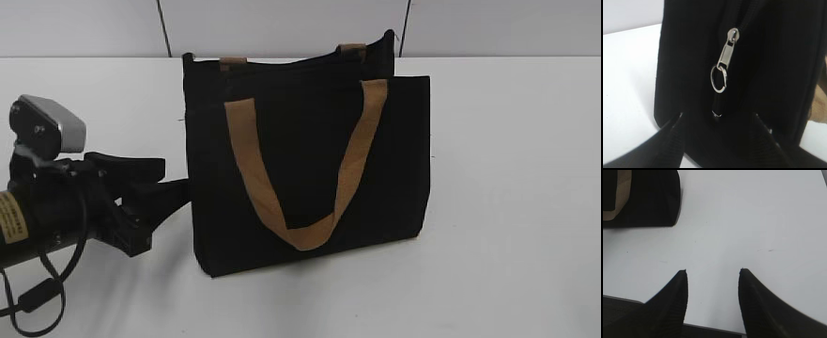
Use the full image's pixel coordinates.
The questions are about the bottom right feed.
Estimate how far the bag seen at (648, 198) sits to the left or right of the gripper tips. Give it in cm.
left 13.0
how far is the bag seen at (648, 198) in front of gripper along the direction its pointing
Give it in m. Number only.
0.272
